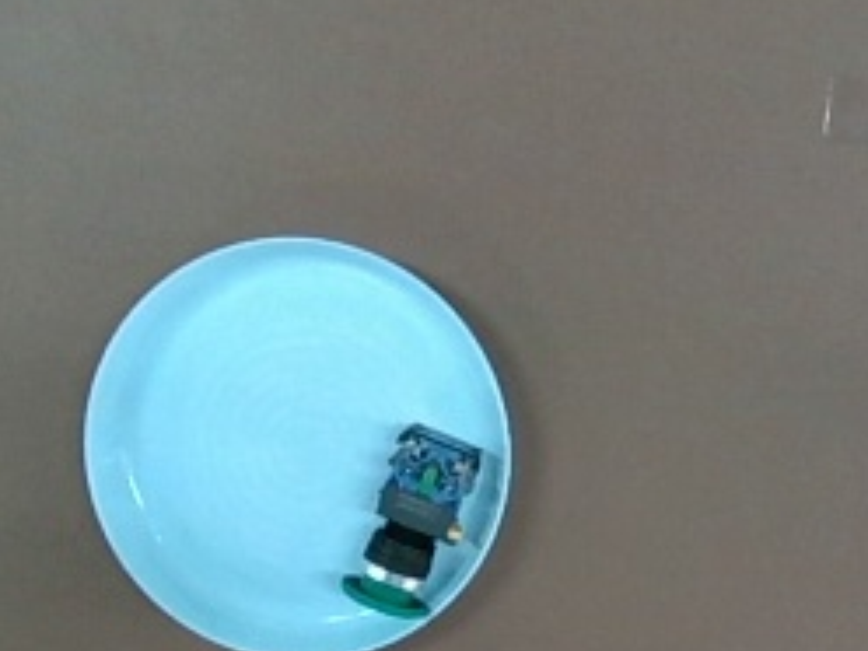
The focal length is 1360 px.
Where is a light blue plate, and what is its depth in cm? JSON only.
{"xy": [264, 379], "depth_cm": 59.5}
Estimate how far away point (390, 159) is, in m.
0.58
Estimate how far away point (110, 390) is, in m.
0.59
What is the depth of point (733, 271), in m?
0.59
